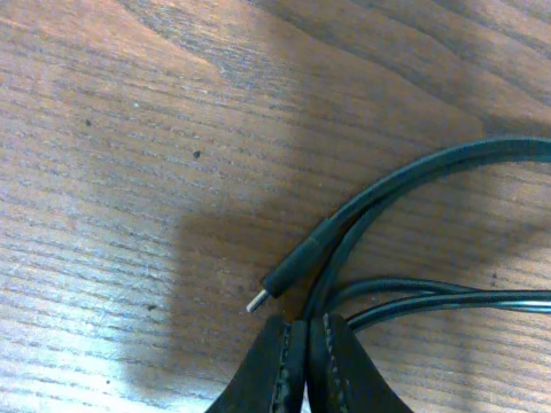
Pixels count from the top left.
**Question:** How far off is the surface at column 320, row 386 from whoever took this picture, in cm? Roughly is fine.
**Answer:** Approx. 8 cm.

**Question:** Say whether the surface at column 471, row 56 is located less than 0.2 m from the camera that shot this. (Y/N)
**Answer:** Y.

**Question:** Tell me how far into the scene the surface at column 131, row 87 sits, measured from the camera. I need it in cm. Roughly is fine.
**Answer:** Approx. 10 cm.

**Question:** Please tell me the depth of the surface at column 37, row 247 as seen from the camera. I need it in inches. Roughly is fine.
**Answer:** Approx. 4 in.

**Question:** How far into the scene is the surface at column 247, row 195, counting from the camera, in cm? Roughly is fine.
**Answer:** Approx. 10 cm.

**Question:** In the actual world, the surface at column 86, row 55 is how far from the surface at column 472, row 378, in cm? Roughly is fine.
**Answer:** Approx. 14 cm.

